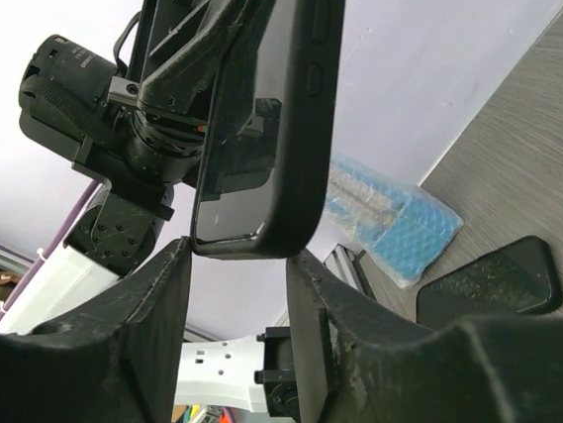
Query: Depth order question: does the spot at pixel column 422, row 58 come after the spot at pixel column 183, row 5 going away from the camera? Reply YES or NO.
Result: YES.
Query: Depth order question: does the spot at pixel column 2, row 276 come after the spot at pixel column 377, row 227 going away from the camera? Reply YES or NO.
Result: YES.
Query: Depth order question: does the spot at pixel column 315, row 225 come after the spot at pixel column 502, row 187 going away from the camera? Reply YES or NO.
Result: NO.
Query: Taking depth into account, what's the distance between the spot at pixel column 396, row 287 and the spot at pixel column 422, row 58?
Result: About 321 millimeters apart.
